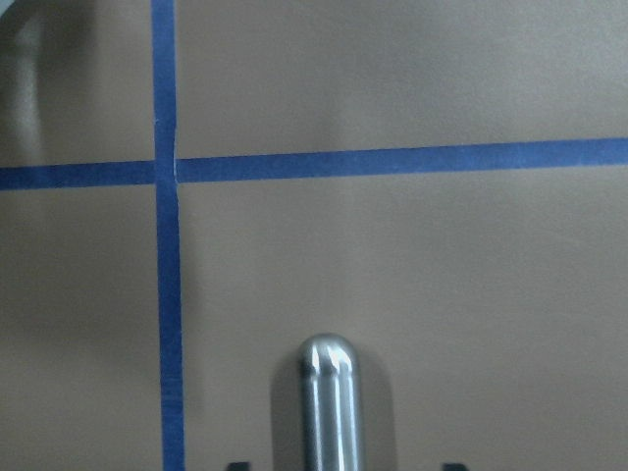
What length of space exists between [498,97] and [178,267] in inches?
5.54

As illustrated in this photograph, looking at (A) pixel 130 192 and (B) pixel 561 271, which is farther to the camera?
(A) pixel 130 192

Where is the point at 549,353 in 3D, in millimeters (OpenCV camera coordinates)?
(86, 43, 168)

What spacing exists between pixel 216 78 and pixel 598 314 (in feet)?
0.560

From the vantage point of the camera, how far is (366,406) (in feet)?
0.579

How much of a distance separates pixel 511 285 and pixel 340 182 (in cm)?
7.5

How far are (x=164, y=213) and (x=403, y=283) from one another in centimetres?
10.0

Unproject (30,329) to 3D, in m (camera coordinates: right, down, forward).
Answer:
(-0.121, 0.039, 0.195)

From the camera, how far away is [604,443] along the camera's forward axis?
6.52 inches

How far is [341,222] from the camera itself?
177 millimetres

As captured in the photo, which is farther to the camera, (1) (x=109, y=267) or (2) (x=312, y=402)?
(1) (x=109, y=267)

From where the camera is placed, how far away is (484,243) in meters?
0.171

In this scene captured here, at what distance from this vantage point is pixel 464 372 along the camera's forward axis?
0.564ft

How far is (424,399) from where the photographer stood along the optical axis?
17.4 cm

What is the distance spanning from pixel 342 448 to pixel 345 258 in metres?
0.069

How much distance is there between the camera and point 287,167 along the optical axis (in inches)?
7.08

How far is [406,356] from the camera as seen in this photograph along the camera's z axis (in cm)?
17.4

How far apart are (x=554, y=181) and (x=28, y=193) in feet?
0.695

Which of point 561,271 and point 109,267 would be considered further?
point 109,267

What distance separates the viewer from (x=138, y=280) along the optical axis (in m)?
0.188

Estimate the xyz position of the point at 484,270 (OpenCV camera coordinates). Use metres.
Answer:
(0.063, 0.012, 0.171)
